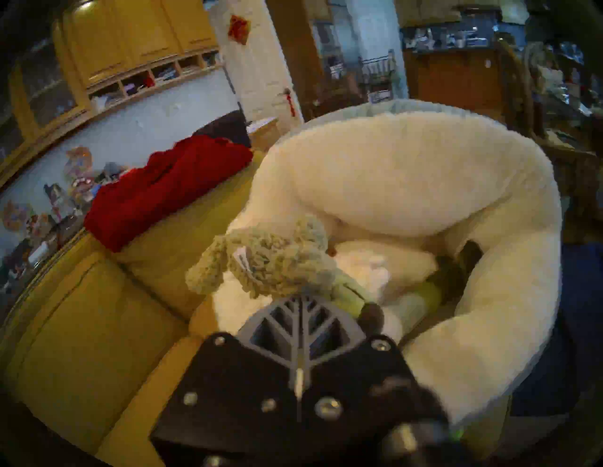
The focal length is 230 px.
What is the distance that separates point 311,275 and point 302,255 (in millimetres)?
11

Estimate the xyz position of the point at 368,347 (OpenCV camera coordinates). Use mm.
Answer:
(23, 38, 74)

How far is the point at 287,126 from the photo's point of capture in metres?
2.489

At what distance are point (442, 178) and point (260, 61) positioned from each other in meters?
2.571

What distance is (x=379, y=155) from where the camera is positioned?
283 millimetres

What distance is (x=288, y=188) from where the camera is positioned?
366 millimetres

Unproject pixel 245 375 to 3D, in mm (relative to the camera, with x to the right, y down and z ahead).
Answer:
(-16, 43, 64)

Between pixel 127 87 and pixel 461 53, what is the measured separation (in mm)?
3958

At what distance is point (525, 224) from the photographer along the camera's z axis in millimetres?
233

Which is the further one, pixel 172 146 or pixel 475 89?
pixel 475 89

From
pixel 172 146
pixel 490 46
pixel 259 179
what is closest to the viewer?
pixel 259 179

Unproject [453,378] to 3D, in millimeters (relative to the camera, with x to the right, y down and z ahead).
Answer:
(133, 127, 173)

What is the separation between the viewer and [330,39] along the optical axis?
3044 mm

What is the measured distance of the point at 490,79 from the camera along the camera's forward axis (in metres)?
2.545

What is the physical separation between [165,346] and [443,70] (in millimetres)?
4317

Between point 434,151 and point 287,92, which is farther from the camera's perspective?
point 287,92

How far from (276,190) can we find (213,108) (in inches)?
96.33

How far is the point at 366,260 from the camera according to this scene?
0.287m

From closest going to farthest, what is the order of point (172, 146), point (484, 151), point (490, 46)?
point (484, 151) → point (172, 146) → point (490, 46)

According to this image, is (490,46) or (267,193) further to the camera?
(490,46)

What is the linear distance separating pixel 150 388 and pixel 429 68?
173.81 inches

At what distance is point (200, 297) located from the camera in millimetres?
615

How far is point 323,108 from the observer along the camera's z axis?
3053 millimetres
